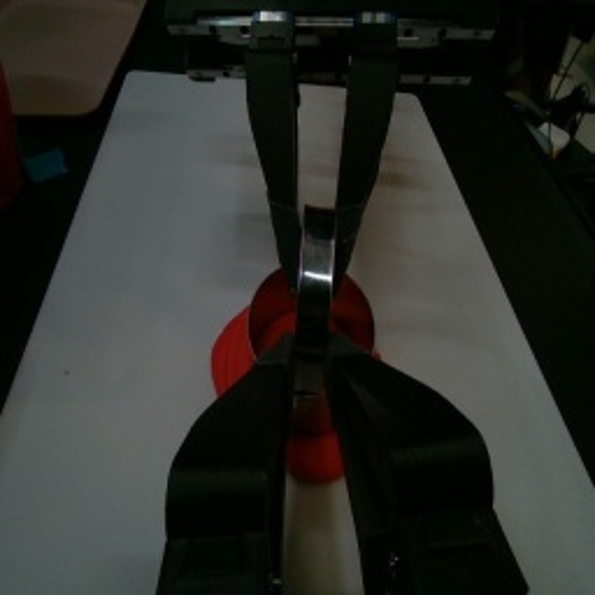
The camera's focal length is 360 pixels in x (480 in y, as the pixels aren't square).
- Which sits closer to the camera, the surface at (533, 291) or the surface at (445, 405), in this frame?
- The surface at (445, 405)
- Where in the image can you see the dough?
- (245, 354)
